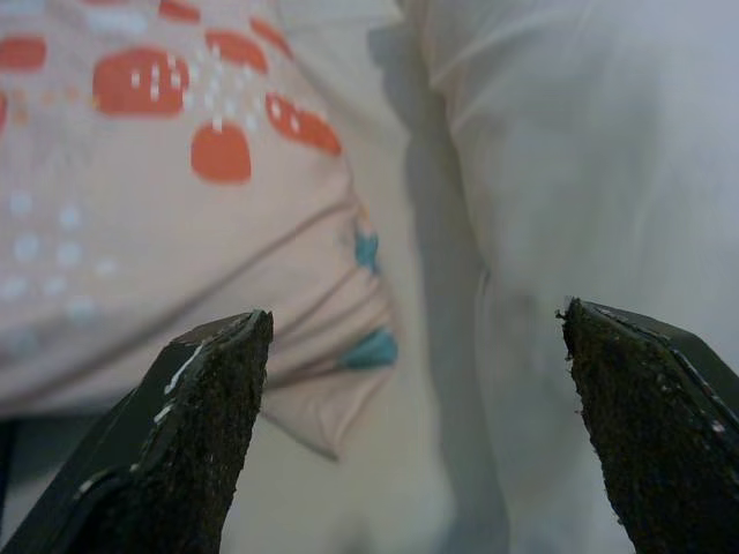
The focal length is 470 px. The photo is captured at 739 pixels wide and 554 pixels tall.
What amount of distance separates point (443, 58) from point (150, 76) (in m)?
0.22

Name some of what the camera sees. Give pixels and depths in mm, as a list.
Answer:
- white pillow (602,151): 197 mm

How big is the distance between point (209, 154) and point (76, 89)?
0.355 ft

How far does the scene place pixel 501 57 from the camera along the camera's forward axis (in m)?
0.28

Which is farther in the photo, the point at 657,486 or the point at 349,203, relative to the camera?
the point at 349,203

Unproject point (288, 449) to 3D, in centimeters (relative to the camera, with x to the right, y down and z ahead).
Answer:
(-5.4, 11.0, 30.6)

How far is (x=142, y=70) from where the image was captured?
1.152 ft

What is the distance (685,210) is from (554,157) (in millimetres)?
65

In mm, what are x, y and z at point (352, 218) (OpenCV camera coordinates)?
(-14, -46, 351)

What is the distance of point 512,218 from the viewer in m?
0.23

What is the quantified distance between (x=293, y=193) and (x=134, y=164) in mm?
100

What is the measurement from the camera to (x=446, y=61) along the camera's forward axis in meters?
0.36

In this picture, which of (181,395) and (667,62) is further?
(667,62)

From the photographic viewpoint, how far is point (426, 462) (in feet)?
0.94

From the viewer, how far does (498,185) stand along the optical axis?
0.819ft

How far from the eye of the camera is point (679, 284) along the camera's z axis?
160 millimetres

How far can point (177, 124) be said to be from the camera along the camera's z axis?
0.32 metres

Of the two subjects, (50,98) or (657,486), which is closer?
(657,486)
